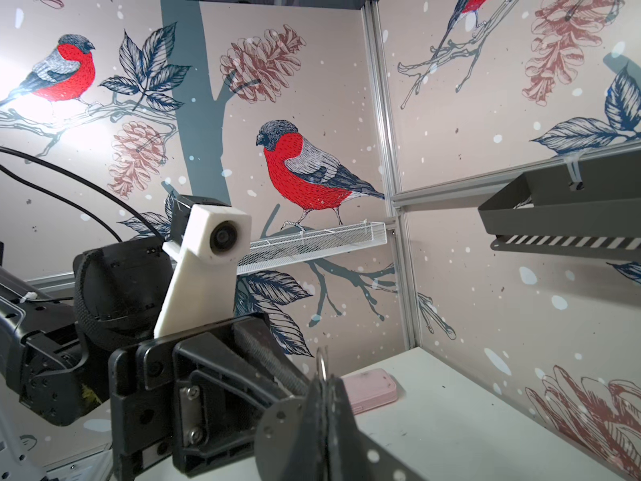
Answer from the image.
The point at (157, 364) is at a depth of 14.7 cm.
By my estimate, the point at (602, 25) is 35.1 cm from the camera.
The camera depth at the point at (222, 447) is 14.2 cm.
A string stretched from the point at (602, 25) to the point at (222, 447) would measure 60.3 cm.
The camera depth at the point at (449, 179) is 62.8 cm.
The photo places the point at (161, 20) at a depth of 62.9 cm.
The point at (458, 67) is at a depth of 56.1 cm.
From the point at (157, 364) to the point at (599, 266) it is 56.6 cm.
